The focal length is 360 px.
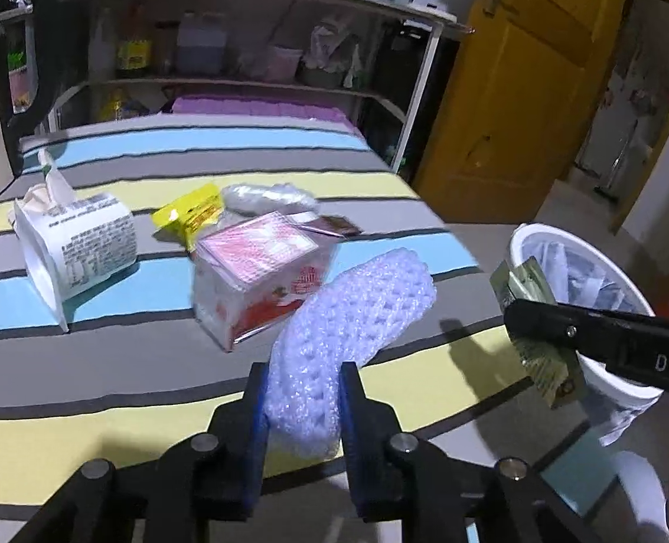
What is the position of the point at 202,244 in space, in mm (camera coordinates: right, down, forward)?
(-61, -13, 159)

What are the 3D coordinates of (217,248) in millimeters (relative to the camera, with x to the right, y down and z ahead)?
(-53, -11, 160)

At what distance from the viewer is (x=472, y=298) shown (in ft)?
0.848

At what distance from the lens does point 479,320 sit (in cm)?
24.2

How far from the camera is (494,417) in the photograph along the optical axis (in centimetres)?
18.4

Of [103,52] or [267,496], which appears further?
[103,52]

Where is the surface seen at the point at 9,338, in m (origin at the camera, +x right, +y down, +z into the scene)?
(-0.181, 0.037, 0.140)

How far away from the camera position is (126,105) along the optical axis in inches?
38.83

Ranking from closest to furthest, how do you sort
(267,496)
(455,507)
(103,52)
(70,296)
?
(455,507), (267,496), (70,296), (103,52)

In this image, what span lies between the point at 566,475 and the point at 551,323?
0.357 ft

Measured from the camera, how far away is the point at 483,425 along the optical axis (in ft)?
0.589

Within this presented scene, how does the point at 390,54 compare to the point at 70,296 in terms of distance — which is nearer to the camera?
the point at 70,296

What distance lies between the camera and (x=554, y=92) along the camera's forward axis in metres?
1.099

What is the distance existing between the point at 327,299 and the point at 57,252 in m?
0.133

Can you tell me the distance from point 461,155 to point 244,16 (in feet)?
2.916

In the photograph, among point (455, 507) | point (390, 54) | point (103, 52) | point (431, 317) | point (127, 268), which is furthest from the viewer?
point (390, 54)

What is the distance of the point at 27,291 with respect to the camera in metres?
0.166

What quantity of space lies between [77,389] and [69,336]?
0.114 ft

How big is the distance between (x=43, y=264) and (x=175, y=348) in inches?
3.76

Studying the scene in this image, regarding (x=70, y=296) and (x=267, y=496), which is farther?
(x=70, y=296)

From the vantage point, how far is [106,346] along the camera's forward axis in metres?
0.160

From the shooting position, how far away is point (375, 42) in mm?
1146

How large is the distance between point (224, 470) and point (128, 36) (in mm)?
1213
